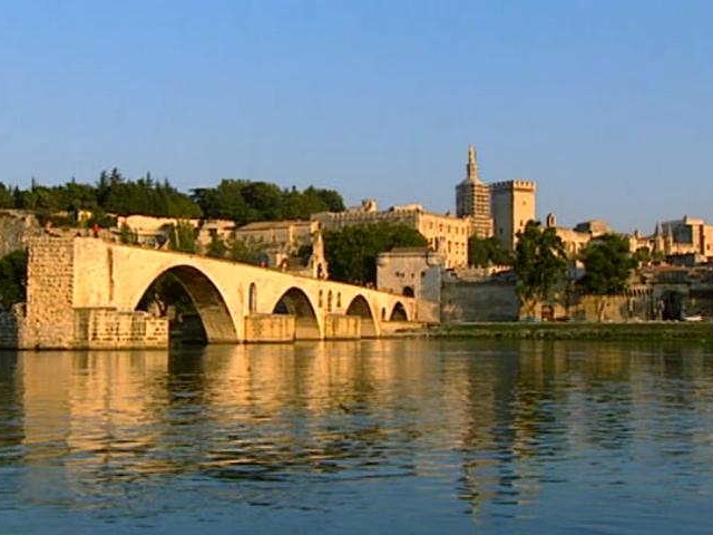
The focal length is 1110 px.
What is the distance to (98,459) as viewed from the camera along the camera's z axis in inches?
628

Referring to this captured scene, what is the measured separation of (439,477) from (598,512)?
2733 millimetres

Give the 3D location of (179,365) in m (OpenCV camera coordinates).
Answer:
(-6.46, 3.56, 40.52)

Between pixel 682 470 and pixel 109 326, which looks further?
pixel 109 326

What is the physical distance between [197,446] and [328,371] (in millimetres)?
21081

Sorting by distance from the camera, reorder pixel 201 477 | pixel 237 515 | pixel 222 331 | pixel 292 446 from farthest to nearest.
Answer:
pixel 222 331 > pixel 292 446 > pixel 201 477 > pixel 237 515

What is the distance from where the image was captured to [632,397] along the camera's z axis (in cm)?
2710

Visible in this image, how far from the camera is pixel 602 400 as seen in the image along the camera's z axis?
85.4ft

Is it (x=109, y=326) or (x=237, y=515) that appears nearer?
(x=237, y=515)

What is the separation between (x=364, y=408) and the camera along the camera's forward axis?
23.8 metres

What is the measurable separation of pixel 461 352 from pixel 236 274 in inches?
559

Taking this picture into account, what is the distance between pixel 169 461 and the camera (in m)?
15.8

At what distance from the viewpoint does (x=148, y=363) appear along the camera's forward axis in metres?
39.8

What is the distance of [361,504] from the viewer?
12.7 meters

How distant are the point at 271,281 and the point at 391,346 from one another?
8.62 m

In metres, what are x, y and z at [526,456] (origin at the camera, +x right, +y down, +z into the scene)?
(2.52, 2.80, 16.43)

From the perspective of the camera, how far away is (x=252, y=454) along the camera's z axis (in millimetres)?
16598

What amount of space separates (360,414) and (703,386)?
13.0 metres

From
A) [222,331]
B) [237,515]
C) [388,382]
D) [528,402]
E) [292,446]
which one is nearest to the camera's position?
[237,515]

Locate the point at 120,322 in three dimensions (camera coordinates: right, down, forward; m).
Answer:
(-10.17, 2.38, 47.84)

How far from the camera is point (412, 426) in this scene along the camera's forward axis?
20263mm

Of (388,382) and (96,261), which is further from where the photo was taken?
(96,261)

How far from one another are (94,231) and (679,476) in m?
38.3
